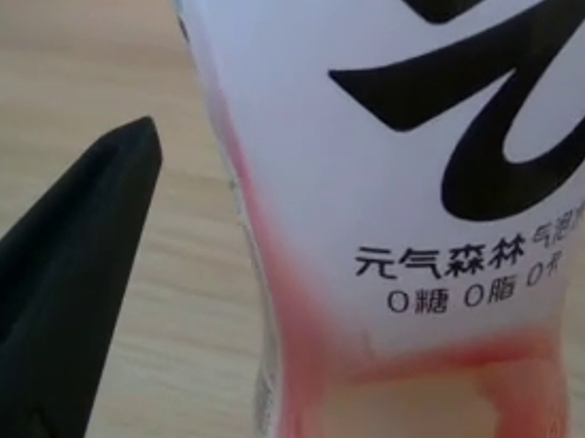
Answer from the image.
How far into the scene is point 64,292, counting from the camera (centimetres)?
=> About 9.1 cm.
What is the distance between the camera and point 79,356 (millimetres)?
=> That's 94 mm.
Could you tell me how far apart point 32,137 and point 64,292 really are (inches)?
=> It's about 11.4 in.
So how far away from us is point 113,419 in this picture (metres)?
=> Somewhere near 0.211 m.
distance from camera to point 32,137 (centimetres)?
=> Looks like 35.8 cm.
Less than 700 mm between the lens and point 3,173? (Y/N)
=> Y.
